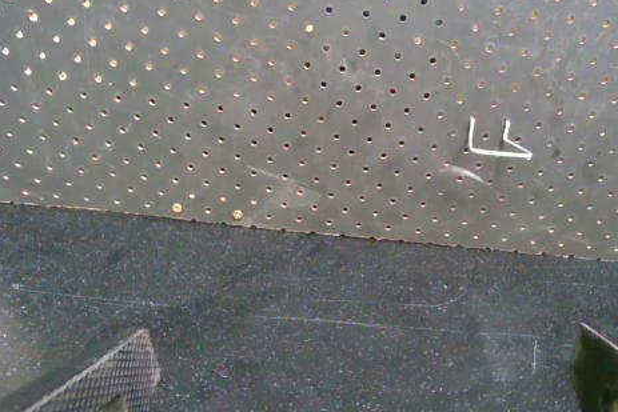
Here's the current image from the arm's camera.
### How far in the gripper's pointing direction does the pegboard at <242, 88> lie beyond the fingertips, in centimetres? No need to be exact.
25 centimetres in the pointing direction.

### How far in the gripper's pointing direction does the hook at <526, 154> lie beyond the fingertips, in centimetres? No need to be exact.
23 centimetres in the pointing direction.

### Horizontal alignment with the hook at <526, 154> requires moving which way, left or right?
Right, I think.

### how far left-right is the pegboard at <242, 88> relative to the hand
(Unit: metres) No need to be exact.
Should be 0.10 metres left.

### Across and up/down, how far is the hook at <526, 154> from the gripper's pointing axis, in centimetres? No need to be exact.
Move the gripper 11 centimetres right and 4 centimetres down.

